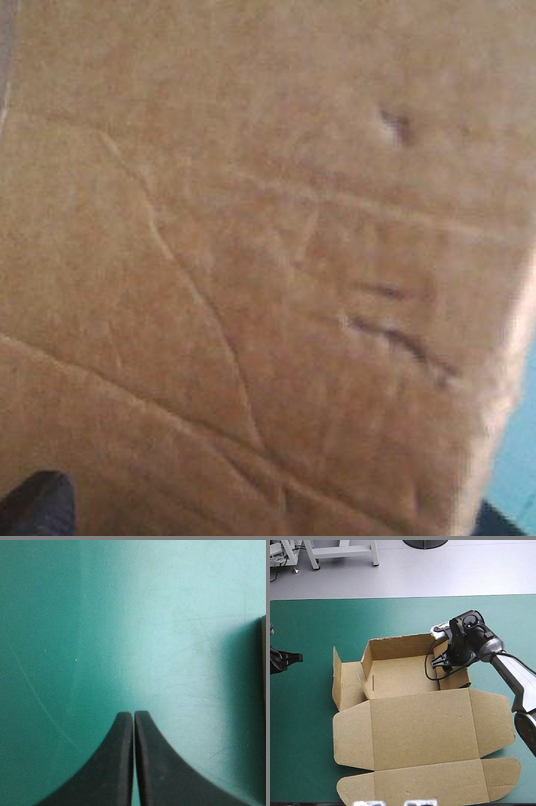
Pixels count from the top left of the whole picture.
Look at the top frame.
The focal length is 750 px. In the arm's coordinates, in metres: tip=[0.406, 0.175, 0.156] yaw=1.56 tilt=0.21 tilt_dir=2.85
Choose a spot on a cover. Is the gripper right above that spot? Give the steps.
Cover: pixel (256, 305)
Spot straight below the gripper: (247, 527)
Error right in the image: about 0.000 m
Error up in the image: about 0.038 m
Image right, in the arm's axes = (cos(yaw), sin(yaw)) = (cos(1.56), sin(1.56)) = (0.011, 1.000)
Image up, in the arm's axes = (-sin(yaw), cos(yaw)) = (-1.000, 0.011)
Move = error right * image right + error up * image up = 0.000 * (0.011, 1.000) + 0.038 * (-1.000, 0.011) = (-0.038, 0.000) m
New position = tip + move = (0.406, 0.175) + (-0.038, 0.000) = (0.368, 0.175) m
Distance to move = sqrt((-0.038)^2 + 0.000^2) = 0.038 m
Lined up (within 0.02 m)? 0.038 >= 0.02, so no
